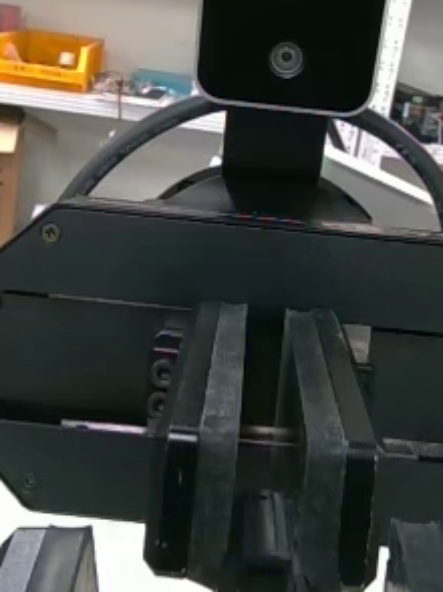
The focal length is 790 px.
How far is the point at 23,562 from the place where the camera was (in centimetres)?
10.1

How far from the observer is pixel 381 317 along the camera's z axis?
16.8 centimetres

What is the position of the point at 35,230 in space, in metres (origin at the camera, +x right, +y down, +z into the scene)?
(-0.039, -0.014, 0.168)

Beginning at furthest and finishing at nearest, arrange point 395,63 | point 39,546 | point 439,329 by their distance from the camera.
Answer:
point 395,63, point 439,329, point 39,546

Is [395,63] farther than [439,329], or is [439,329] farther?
[395,63]

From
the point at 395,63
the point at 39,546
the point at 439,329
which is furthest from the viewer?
the point at 395,63

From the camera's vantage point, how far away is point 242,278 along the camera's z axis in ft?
0.554

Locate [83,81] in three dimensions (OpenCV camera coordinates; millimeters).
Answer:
(-421, -656, 2372)

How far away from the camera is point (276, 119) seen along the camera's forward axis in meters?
0.203

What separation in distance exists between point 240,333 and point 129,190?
2.648 m

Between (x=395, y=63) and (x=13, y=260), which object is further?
(x=395, y=63)

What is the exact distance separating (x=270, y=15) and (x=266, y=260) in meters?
0.057

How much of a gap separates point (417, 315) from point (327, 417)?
0.198ft

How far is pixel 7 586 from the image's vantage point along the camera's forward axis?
9.8 centimetres

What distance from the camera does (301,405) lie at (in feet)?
0.389

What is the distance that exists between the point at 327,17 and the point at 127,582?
0.632 meters

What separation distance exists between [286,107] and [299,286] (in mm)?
47

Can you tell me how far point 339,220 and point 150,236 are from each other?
0.156ft

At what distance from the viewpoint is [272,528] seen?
0.379 ft

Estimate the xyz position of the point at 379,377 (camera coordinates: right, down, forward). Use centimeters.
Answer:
(3.4, 1.7, 17.3)

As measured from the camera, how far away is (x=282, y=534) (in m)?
0.114

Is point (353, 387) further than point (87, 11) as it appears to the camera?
No

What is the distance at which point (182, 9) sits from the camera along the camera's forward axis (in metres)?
2.605
